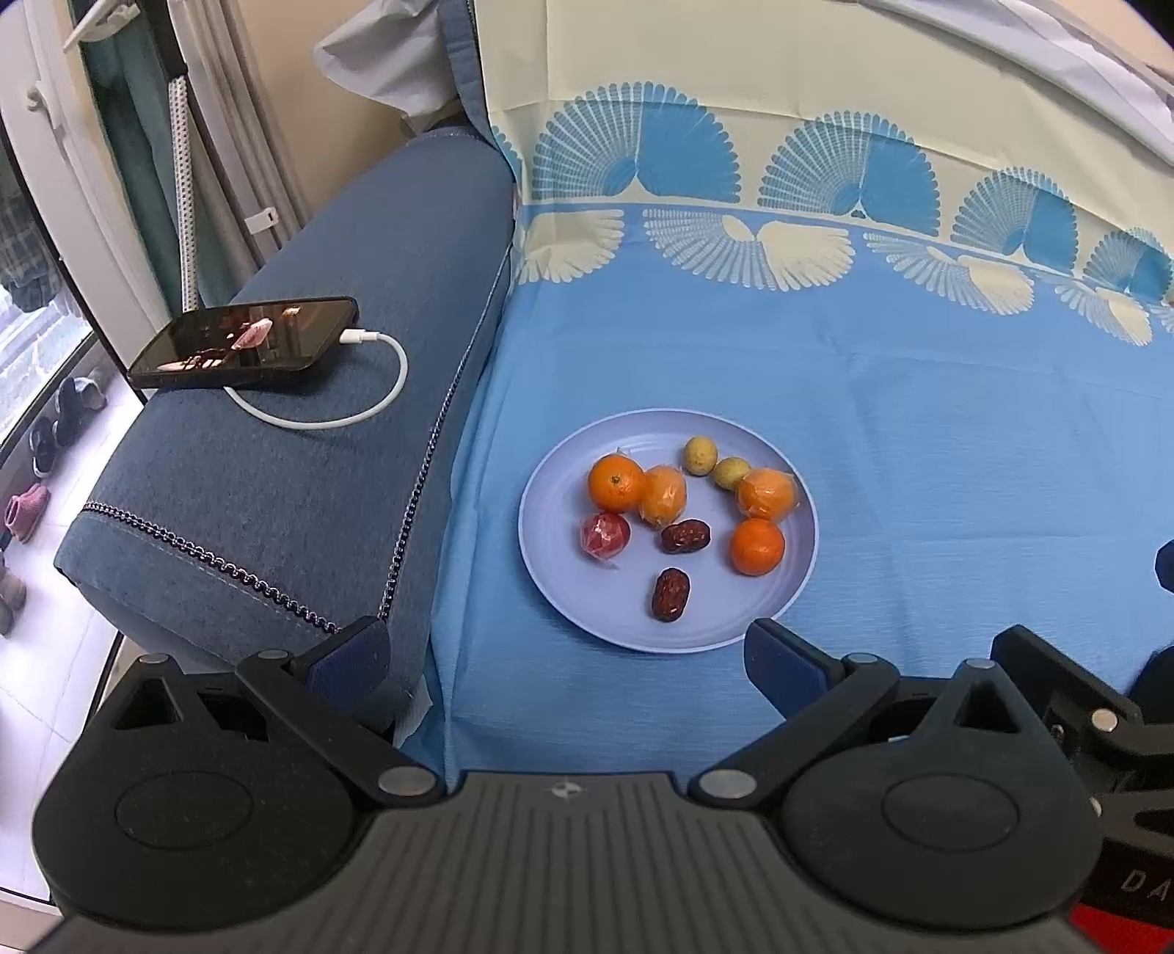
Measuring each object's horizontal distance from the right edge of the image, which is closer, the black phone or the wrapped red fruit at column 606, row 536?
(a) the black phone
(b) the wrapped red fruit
(b) the wrapped red fruit
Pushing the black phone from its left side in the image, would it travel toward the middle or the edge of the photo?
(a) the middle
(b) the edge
(a) the middle
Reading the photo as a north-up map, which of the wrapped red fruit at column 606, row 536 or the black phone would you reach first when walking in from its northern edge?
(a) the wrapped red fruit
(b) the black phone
(b) the black phone
